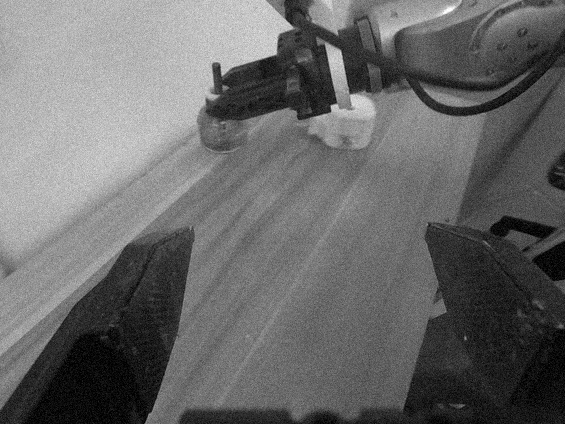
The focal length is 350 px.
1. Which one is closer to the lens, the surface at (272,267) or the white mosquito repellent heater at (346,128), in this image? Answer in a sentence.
Of the surface at (272,267) and the white mosquito repellent heater at (346,128), nearest the camera position is the surface at (272,267).
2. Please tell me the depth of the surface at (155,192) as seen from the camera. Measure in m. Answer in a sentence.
Seen from the camera, the surface at (155,192) lies at a depth of 0.341 meters.
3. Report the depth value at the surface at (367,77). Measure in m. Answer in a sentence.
Seen from the camera, the surface at (367,77) lies at a depth of 0.247 meters.
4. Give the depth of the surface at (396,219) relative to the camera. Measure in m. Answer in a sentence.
In camera coordinates, the surface at (396,219) has a depth of 0.322 meters.
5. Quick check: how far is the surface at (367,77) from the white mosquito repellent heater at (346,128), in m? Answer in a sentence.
A string stretched from the surface at (367,77) to the white mosquito repellent heater at (346,128) would measure 0.130 meters.
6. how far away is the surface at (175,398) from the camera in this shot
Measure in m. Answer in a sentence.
Looking through the camera, the surface at (175,398) is about 0.208 meters away.
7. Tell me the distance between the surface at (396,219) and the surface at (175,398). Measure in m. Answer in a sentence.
As the crow flies, the surface at (396,219) to the surface at (175,398) is 0.231 meters.
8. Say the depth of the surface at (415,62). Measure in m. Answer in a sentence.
The surface at (415,62) has a depth from the camera of 0.234 meters.
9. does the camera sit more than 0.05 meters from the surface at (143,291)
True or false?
true
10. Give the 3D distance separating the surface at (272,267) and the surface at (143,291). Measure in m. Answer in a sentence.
Measured point to point, the surface at (272,267) and the surface at (143,291) are 0.215 meters apart.
